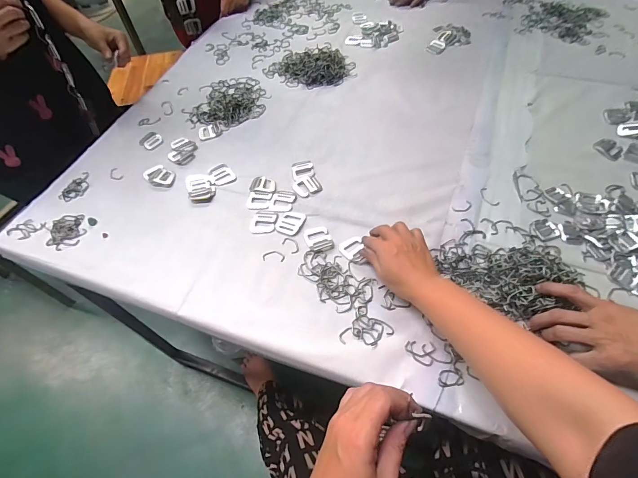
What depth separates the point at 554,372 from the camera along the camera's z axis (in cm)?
29.7

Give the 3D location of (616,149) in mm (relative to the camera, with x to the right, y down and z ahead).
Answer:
(544, -164, 633)

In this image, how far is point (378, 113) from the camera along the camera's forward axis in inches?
28.91

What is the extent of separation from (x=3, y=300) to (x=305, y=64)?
1.741m

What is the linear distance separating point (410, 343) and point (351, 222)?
214mm

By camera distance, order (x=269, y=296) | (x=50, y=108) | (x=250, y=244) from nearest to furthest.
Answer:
(x=269, y=296) < (x=250, y=244) < (x=50, y=108)

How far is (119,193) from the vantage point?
0.657 meters

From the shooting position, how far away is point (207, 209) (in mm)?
615

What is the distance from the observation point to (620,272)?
1.616ft

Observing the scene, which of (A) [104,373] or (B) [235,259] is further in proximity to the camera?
(A) [104,373]

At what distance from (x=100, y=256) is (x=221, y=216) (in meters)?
0.209

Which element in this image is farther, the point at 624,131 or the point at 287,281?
the point at 624,131

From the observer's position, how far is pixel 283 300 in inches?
19.96

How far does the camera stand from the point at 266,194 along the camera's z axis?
0.619m

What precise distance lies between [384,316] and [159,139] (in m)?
0.602

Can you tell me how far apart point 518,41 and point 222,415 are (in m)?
1.401

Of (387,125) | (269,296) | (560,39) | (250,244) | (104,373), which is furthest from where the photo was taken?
(104,373)

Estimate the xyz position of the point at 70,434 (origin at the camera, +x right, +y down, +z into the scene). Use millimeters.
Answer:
(-862, 677, 1198)

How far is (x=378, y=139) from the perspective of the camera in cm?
68.7

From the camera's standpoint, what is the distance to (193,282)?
0.538m

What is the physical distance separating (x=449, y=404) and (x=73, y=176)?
0.786 m

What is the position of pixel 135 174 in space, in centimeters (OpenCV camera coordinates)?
(-36.1, -12.6, 68.2)

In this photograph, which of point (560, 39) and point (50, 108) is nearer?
point (50, 108)
